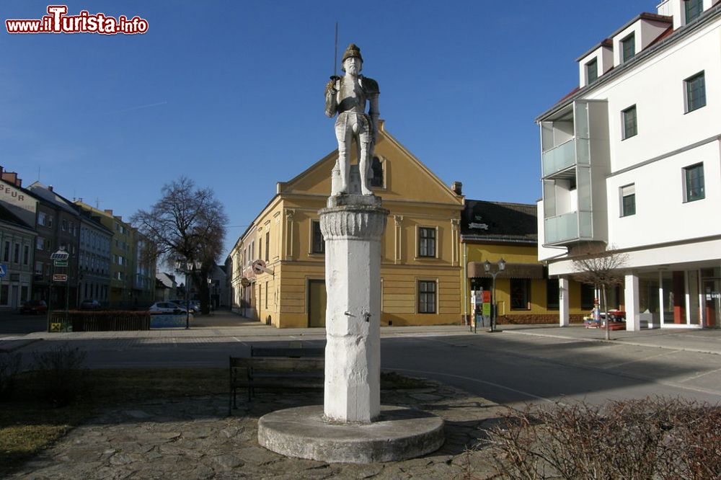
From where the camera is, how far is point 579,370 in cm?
1473

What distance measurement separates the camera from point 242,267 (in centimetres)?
5750

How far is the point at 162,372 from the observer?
12414 mm

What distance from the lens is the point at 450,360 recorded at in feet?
55.1

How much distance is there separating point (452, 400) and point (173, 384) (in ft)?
16.5

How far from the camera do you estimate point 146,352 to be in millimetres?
17844

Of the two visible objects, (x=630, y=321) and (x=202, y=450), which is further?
(x=630, y=321)

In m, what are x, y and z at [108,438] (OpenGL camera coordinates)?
(-2.89, -2.28, -6.81)

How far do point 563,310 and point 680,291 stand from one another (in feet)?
18.3

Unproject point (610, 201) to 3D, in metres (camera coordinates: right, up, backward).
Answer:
(10.37, 1.60, -24.62)

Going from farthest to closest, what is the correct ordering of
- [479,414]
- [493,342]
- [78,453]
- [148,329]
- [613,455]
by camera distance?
[148,329]
[493,342]
[479,414]
[78,453]
[613,455]

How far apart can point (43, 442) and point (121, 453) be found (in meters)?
0.98

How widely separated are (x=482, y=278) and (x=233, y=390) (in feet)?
87.1

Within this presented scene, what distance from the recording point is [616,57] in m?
25.2

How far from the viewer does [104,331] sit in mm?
27266

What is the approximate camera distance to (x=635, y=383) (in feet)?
41.6

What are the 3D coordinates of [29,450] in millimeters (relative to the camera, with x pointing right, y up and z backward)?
(-3435, -2179, -6152)

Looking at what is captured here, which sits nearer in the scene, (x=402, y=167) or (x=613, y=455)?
(x=613, y=455)

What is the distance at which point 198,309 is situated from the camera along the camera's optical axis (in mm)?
57969

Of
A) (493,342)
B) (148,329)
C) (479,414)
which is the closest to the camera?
(479,414)

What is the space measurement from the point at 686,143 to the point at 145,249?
41193 millimetres

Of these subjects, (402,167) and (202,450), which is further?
(402,167)

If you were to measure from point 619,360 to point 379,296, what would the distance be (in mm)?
11979
